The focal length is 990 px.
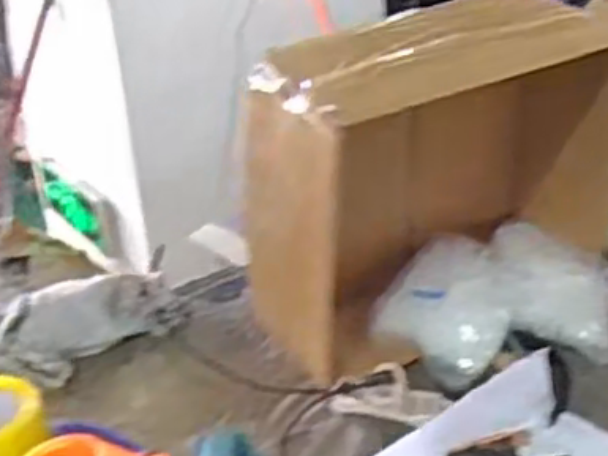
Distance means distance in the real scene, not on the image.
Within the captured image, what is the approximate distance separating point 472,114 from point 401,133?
0.302 ft

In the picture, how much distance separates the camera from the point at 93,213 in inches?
81.04

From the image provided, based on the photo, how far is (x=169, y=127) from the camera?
1.888 metres

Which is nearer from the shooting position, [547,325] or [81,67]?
[547,325]

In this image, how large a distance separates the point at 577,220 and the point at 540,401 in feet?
0.991

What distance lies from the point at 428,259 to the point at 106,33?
87.9 cm

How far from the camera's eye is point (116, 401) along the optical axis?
1.085 meters

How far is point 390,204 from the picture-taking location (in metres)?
1.219

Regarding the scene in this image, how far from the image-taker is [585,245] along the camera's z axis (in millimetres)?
1215

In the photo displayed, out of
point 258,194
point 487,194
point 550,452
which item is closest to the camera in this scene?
point 550,452

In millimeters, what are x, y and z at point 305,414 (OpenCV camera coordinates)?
(2, 196, 1038)

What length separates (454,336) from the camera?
3.479 ft

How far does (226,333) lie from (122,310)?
5.40 inches

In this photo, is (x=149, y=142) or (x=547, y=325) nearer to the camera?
(x=547, y=325)

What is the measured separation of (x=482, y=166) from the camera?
123.1cm

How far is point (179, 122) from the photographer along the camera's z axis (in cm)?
189.2

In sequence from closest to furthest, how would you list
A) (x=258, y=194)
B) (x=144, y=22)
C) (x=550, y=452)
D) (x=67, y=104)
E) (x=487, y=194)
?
(x=550, y=452), (x=258, y=194), (x=487, y=194), (x=144, y=22), (x=67, y=104)

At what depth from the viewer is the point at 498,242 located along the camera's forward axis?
1250mm

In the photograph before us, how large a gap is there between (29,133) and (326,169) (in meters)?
1.441

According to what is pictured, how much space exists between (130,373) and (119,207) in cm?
91.3

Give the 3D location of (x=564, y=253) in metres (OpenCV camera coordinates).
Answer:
(0.322, 0.031, 1.213)

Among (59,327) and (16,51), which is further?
(16,51)

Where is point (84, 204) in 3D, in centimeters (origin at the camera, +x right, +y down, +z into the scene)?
(-46.1, -5.0, 208.3)
